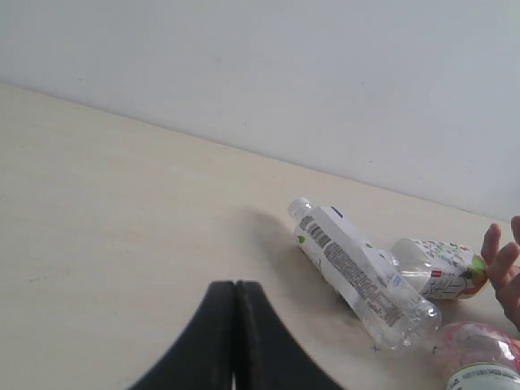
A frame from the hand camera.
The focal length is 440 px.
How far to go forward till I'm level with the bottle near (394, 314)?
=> 24.4 centimetres
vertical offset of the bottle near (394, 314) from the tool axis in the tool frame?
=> 17.3 centimetres down
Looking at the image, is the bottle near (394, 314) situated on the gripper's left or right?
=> right
